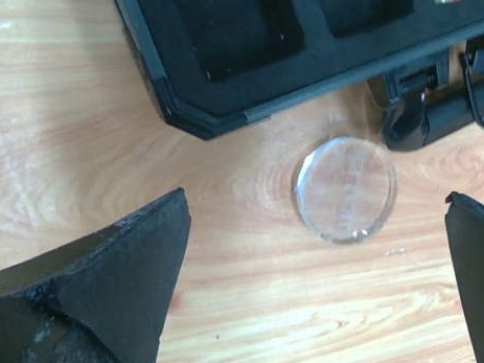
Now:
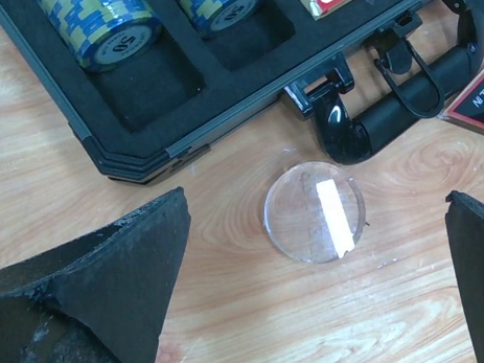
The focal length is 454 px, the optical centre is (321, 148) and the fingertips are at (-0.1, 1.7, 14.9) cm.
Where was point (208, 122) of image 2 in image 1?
[295, 92]
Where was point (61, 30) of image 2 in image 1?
out of view
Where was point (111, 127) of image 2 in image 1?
[188, 68]
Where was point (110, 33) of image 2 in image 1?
out of view
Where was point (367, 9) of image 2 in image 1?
out of view
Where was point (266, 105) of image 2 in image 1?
[355, 82]
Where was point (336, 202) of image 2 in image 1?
[370, 185]
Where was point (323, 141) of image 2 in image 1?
[388, 128]
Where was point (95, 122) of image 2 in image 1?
[171, 59]
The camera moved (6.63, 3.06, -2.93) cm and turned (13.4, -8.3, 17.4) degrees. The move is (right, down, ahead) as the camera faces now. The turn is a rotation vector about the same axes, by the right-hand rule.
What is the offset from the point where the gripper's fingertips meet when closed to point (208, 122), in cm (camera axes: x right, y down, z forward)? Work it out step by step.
In image 1: (295, 92)
Lens distortion: small
Without the rotation = (295, 92) rotated by (-13.4, 8.3, -17.4) degrees = (361, 198)
Shift in x = 361 - 208 = 153 px
Pixels from centre = 361 - 321 = 40 px
Depth = (focal length * move right - pixels from centre * move ahead) / shift = (454 * 6.63 - 40 * (-2.93)) / 153 = (3010.02 - (-117.2)) / 153 = 3127.22 / 153 = 20.4 cm
Right of the camera = (x - centre x) * depth / focal length = (208 - 321) * 20.4 / 454 = -5.1 cm
Down from the camera = (y - centre y) * depth / focal length = (122 - 148) * 20.4 / 454 = -1.2 cm
From the fingertips = (right, down, depth) - fingertips = (-5.1, -1.2, 20.4) - (-0.1, 1.7, 14.9) = (-5.0, -2.9, 5.5) cm
If I closed now, would that point be between the fingertips? no
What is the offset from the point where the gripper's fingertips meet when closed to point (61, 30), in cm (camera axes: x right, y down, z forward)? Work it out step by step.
In image 1: out of view, so can't triangulate
Estimated depth ≈ 18.9 cm
Right of the camera ≈ -11.0 cm
Down from the camera ≈ -5.0 cm
From the fingertips = (right, down, depth) - fingertips = (-11.0, -5.0, 18.9) - (-0.1, 1.7, 14.9) = (-10.9, -6.7, 4.0) cm
If I closed now, would that point be between the fingertips? no
